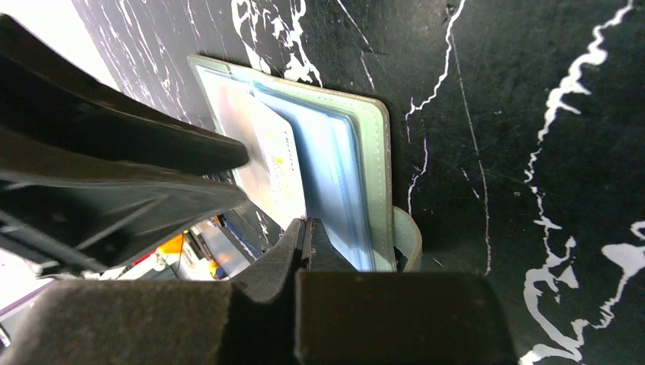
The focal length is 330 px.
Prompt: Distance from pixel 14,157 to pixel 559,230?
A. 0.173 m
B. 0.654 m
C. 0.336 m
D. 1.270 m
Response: A.

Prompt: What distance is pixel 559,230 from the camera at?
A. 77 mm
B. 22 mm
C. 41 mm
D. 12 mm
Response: A.

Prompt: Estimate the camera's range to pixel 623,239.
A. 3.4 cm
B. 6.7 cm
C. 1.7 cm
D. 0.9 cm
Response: B.

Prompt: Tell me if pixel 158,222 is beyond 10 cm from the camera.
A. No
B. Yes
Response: B.

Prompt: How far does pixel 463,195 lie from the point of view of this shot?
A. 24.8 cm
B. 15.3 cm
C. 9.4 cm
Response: C.

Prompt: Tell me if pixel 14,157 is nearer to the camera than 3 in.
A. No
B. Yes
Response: A.

